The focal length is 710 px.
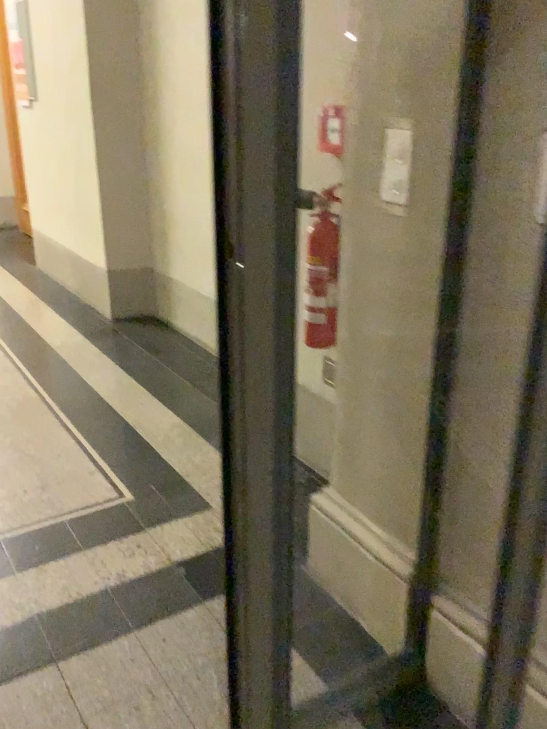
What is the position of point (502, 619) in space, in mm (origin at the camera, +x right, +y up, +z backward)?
(320, -358, -1004)

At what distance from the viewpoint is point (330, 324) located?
228 cm

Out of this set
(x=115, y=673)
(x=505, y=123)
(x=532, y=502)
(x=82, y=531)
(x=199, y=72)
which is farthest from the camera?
(x=199, y=72)

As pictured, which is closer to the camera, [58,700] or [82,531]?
[58,700]

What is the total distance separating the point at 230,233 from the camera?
43.5 inches

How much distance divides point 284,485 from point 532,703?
28.3 inches

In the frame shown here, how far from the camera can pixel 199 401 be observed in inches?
127

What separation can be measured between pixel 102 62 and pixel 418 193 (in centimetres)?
311

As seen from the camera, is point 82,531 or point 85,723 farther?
point 82,531

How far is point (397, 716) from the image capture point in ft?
5.19

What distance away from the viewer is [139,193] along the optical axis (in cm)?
410

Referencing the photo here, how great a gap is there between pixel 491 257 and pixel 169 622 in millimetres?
1238

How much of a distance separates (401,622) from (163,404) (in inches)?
67.6

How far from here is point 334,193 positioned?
2185 mm

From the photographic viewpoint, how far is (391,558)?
1.73 m

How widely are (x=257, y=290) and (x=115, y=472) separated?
177 centimetres

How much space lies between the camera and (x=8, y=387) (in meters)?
3.35

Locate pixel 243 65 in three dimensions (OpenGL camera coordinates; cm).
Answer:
(-4, 41, -97)

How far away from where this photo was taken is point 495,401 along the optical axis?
54.5 inches

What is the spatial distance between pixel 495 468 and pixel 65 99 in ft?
12.9

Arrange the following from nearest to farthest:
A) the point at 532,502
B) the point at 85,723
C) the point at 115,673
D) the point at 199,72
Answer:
the point at 532,502, the point at 85,723, the point at 115,673, the point at 199,72

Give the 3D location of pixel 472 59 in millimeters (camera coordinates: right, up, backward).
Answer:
(353, 543, -1274)

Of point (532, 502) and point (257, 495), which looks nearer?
point (532, 502)
